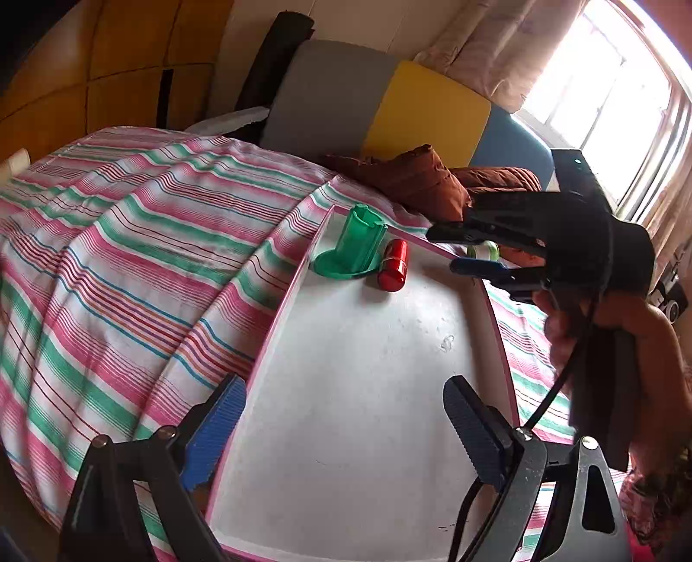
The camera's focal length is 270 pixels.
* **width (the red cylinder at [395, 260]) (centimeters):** 2.5
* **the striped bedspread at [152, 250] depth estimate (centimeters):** 19.7
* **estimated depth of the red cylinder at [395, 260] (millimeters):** 245
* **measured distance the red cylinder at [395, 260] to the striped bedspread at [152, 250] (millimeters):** 231
